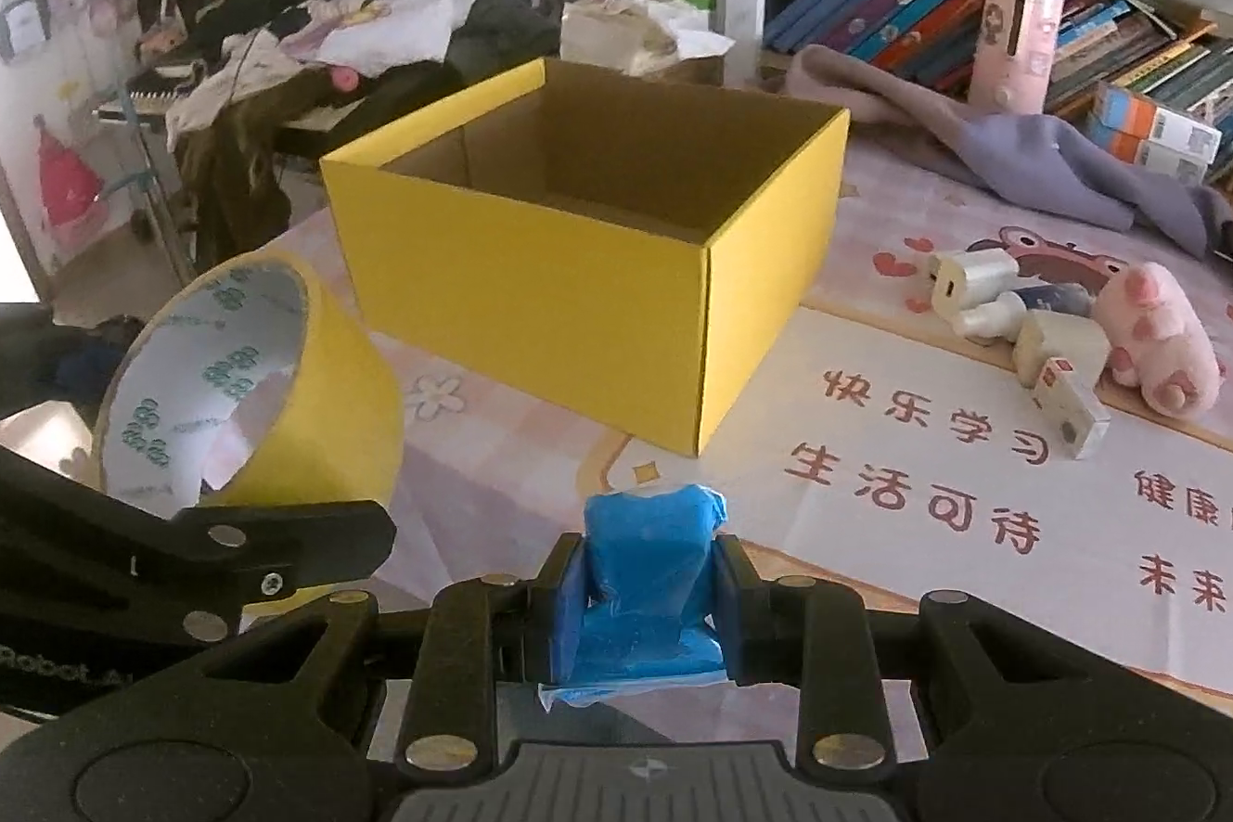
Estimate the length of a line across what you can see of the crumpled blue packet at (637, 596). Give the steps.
Actual size ~ 4.0 cm
Endpoints: (637, 494), (637, 688)
Size in pixels = 688 - 494 = 194 px
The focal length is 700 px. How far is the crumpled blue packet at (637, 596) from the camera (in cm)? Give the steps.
Distance from the camera = focal length * actual size / size in pixels = 700 * 4.0 / 194 = 14.4 cm
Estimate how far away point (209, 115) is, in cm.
73.7
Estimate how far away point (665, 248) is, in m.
0.27
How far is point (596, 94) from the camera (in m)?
0.48
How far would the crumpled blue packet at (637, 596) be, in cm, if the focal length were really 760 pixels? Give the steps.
Distance from the camera = focal length * actual size / size in pixels = 760 * 4.0 / 194 = 15.7 cm
